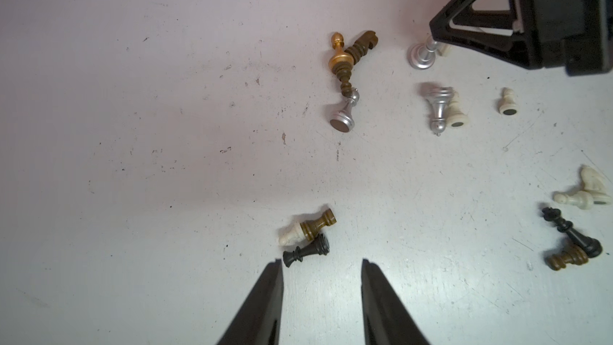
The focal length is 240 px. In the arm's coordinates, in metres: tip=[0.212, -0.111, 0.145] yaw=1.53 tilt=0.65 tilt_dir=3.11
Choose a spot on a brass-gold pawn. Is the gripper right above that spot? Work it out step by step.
Brass-gold pawn: pixel (574, 255)
Going straight down, the gripper lands at: (321, 226)
Error right in the image ~ 0.218 m
Error up in the image ~ -0.022 m
Image right, in the arm's axes = (cos(yaw), sin(yaw)) = (cos(1.53), sin(1.53)) = (0.041, 0.999)
Image up, in the arm's axes = (-sin(yaw), cos(yaw)) = (-0.999, 0.041)
Move = error right * image right + error up * image up = 0.218 * (0.041, 0.999) + (-0.022) * (-0.999, 0.041) = (0.031, 0.217) m
Goal = tip + move = (0.212, -0.111) + (0.031, 0.217) = (0.243, 0.106) m
Distance to move = sqrt(0.031**2 + 0.217**2) = 0.219 m
Lined up (within 0.02 m)? 0.219 >= 0.02, so no
